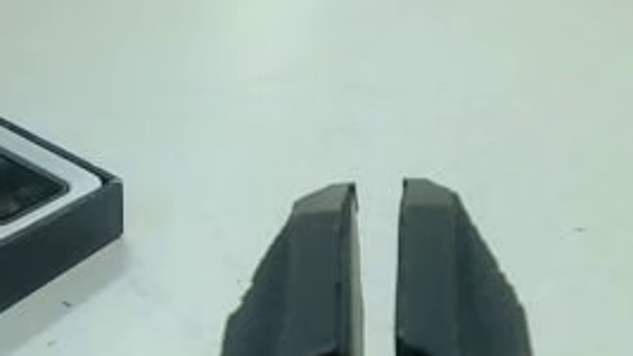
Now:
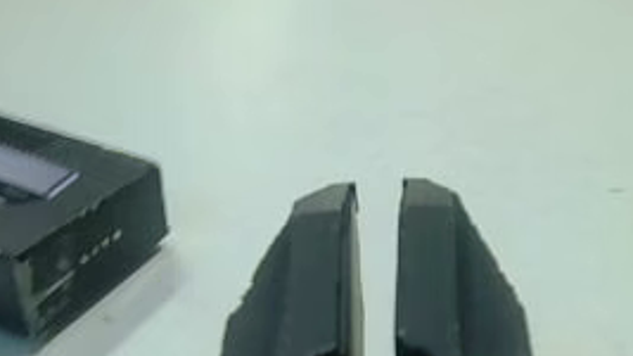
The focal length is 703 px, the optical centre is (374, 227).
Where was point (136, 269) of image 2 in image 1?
[90, 254]
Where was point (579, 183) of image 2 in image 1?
[537, 218]
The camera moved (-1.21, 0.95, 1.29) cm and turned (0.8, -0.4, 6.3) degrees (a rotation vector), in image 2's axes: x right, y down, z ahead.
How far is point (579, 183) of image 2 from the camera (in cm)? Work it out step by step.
Match in image 1: (537, 218)
Lens distortion: small
Without the rotation = (537, 218) rotated by (-0.8, 0.4, -6.3) degrees = (541, 210)
Parallax in x = 541 − 579 = -38 px
Pixels from centre = 541 − 374 = 167 px
Depth = (focal length × move right − pixels from centre × move ahead) / parallax = (703 × (-1.21) − 167 × 1.29) / (-38) = (-850.63 − 215.43) / (-38) = -1066.06 / (-38) = 28.1 cm
